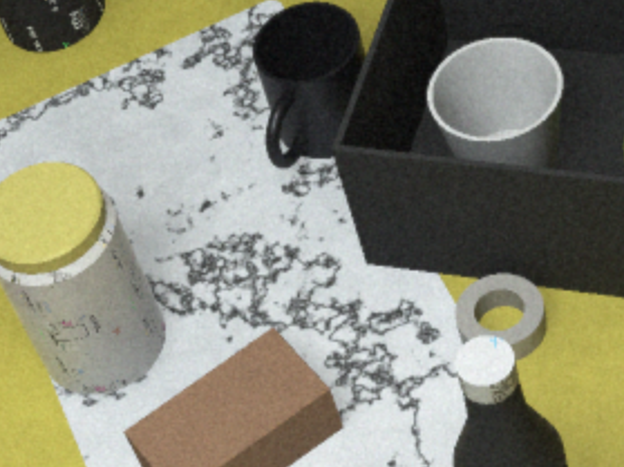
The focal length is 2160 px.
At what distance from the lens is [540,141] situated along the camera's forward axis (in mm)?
1380

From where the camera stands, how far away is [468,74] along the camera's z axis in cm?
142.4

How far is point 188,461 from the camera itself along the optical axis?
1303 millimetres

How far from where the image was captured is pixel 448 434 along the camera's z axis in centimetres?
133.3

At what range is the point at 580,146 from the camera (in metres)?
1.445

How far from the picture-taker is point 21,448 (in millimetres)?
1393

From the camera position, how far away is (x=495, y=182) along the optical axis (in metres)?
1.308

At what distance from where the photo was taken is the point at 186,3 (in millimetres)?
1606

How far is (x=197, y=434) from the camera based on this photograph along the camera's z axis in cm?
131.4
